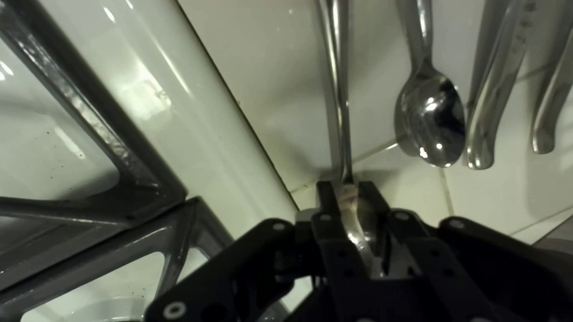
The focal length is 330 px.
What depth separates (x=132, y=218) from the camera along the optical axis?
148 millimetres

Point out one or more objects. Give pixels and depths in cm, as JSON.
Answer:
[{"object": "silver spoon", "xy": [344, 103], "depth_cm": 15.3}]

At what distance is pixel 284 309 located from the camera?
9.15 inches

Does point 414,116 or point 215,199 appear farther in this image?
point 215,199

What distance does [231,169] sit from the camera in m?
0.167

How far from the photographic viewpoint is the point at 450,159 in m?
0.155

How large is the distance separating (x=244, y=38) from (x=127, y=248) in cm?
12.7

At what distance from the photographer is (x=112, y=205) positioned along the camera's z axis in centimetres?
15.0

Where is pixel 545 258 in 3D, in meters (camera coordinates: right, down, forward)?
(0.080, 0.030, 0.102)

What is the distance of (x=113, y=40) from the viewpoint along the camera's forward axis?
0.130 metres

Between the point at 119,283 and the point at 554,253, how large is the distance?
298mm

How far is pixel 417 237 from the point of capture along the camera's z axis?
0.108 metres

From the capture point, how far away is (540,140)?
184 mm

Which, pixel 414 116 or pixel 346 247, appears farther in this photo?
pixel 414 116

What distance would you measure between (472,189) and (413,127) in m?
0.075

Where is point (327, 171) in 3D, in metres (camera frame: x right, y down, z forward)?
(0.020, 0.005, 0.174)

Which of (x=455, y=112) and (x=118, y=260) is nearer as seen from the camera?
(x=455, y=112)

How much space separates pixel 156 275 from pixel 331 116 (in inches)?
6.72
